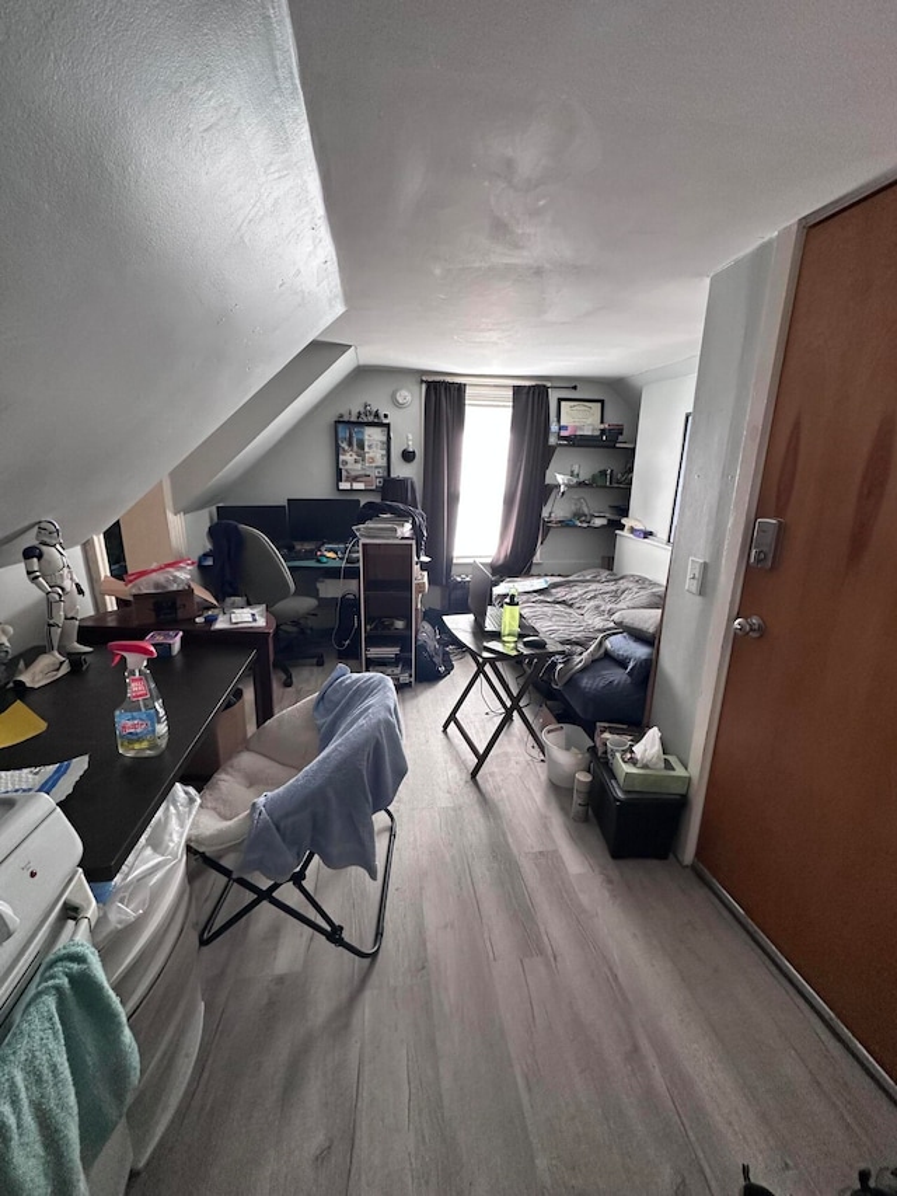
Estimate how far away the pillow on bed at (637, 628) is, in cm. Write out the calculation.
Edges: (612, 619), (661, 619)
Actual size ~ 25.3 cm
Size in pixels = 661 - 612 = 49 px
Focal length ~ 480 px
Depth = focal length * actual size / size in pixels = 480 * 25.3 / 49 = 247.8 cm
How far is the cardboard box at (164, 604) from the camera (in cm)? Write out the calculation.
Edges: (133, 611), (196, 604)
Actual size ~ 27.3 cm
Size in pixels = sqrt((196 - 133)**2 + (611 - 604)**2) = 63 px
Depth = focal length * actual size / size in pixels = 480 * 27.3 / 63 = 208.0 cm
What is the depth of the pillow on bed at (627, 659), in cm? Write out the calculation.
Edges: (604, 645), (651, 667)
Actual size ~ 25.3 cm
Size in pixels = sqrt((651 - 604)**2 + (667 - 645)**2) = 52 px
Depth = focal length * actual size / size in pixels = 480 * 25.3 / 52 = 233.5 cm
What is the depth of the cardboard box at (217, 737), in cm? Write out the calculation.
Edges: (242, 689), (186, 781)
Actual size ~ 46.8 cm
Size in pixels = sqrt((242 - 186)**2 + (781 - 689)**2) = 108 px
Depth = focal length * actual size / size in pixels = 480 * 46.8 / 108 = 208.0 cm
